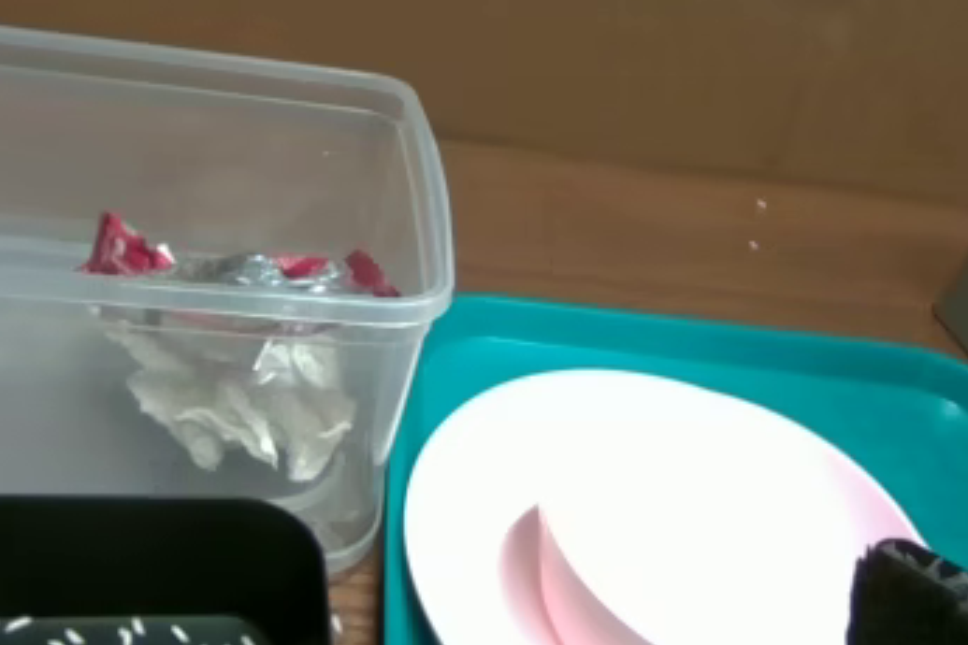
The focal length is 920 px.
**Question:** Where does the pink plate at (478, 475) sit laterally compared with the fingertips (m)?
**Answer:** Right 0.020 meters.

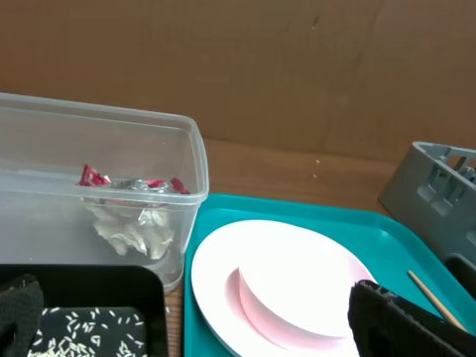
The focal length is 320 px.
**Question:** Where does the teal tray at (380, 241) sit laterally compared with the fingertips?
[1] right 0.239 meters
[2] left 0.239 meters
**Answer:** [1] right 0.239 meters

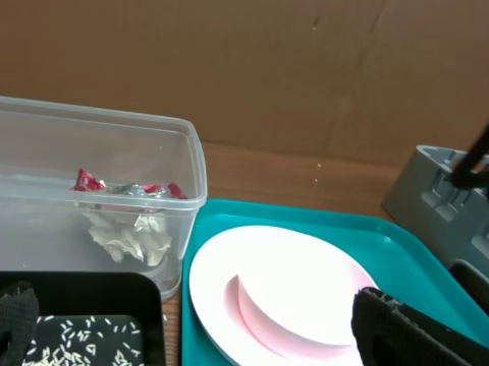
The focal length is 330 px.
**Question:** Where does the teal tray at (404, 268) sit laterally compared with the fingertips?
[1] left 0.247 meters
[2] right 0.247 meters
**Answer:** [2] right 0.247 meters

